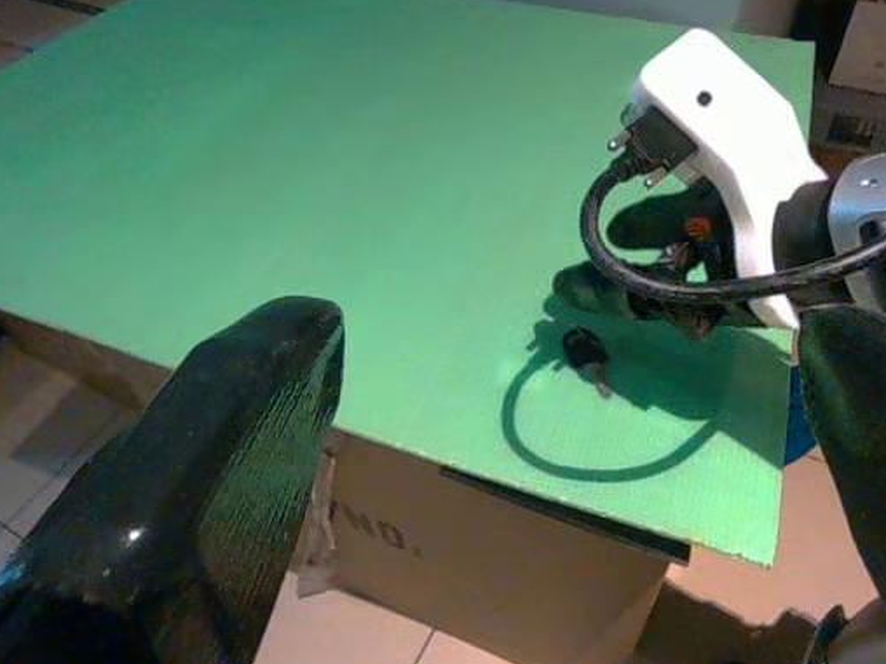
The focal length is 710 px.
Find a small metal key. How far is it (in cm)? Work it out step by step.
Location: (583, 347)
Edges: (574, 330), (607, 397)
Size in the image = √((607 − 574)² + (397 − 330)²) = 75 px
Real size ≈ 4.0 cm
Distance = focal length × real size / size in the image = 710 × 4.0 / 75 = 37.9 cm
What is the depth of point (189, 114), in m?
0.50
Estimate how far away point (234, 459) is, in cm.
6.5
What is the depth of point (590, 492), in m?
0.32
